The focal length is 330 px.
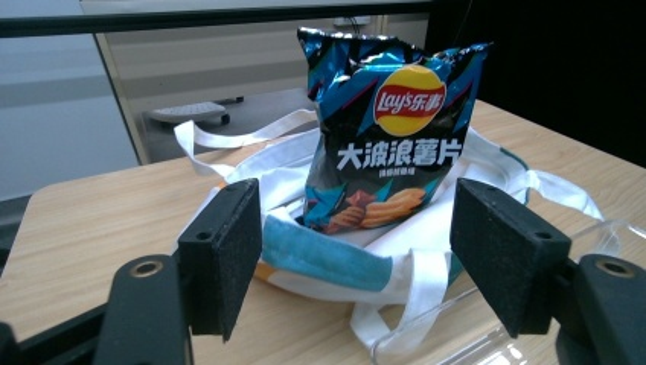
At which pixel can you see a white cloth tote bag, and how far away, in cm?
(358, 257), 21.9 cm

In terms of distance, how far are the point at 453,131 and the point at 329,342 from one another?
20.5cm

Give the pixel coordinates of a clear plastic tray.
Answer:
[488, 335]

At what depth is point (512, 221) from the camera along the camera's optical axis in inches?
3.02

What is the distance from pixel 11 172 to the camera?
119.3 centimetres

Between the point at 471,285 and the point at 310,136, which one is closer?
the point at 471,285

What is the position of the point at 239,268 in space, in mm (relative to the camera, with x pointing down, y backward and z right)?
(21, -82, -21)

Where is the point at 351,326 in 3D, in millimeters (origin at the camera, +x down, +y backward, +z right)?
(113, -259, 22)

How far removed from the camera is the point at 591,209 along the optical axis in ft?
1.00

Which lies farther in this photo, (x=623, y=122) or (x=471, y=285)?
(x=623, y=122)

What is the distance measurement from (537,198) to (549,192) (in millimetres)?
141

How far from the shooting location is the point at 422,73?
25.1 centimetres

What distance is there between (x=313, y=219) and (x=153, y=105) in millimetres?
1256

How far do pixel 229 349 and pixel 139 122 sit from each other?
4.626 ft

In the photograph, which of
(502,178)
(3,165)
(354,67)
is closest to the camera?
(354,67)

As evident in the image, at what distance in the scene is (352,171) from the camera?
27.6cm

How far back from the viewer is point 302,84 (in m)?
1.57

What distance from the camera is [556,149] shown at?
542 millimetres

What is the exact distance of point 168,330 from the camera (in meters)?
0.05
